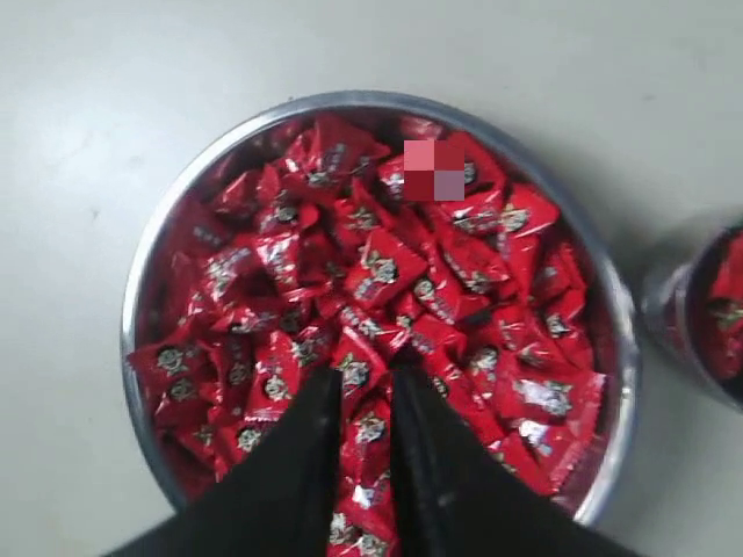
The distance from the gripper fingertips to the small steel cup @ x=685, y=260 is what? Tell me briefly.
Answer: About 0.125 m from the small steel cup @ x=685, y=260.
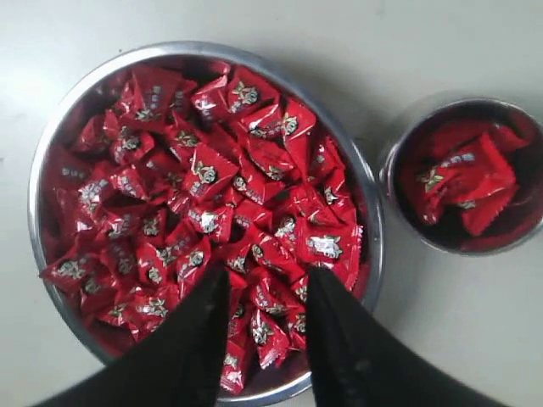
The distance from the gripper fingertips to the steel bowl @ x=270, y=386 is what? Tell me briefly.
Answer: About 0.179 m from the steel bowl @ x=270, y=386.
